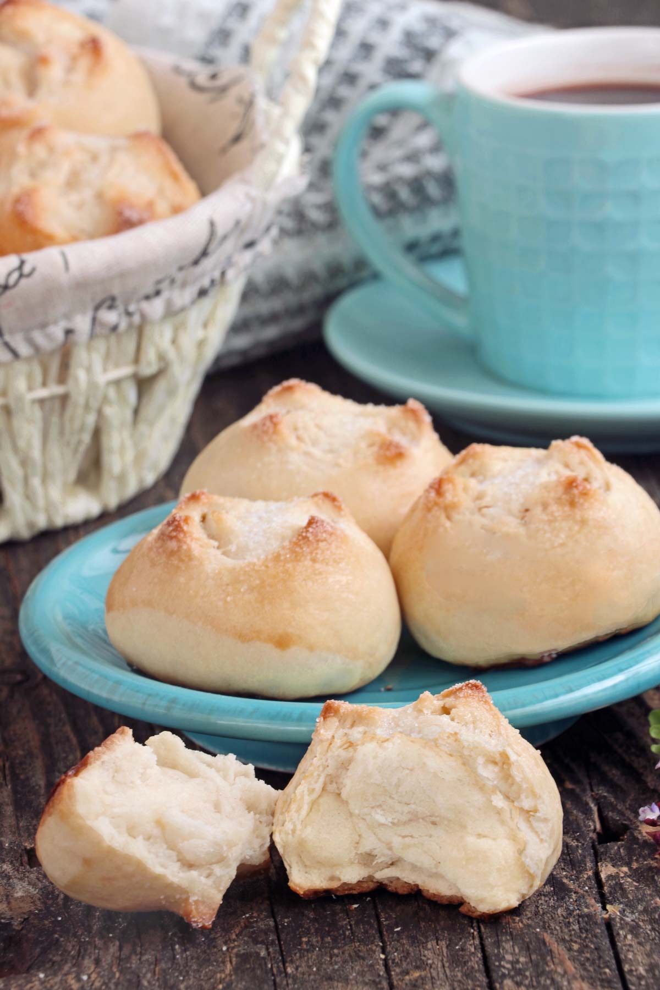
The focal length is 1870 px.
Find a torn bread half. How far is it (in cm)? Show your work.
Location: (422, 804)
Endpoints: (279, 800), (560, 810)
Apparent size = √((560 - 279)² + (810 - 800)²) = 281 px
True size ≈ 5.8 cm
Depth = focal length × true size / apparent size = 1870 × 5.8 / 281 = 38.6 cm
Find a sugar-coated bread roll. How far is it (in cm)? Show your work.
Location: (256, 599)
Endpoints: (108, 593), (397, 603)
Apparent size = √((397 - 108)² + (603 - 593)²) = 289 px
True size ≈ 6.6 cm
Depth = focal length × true size / apparent size = 1870 × 6.6 / 289 = 42.7 cm
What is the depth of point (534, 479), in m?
0.451
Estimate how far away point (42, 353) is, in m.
0.520
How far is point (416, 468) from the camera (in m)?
0.478
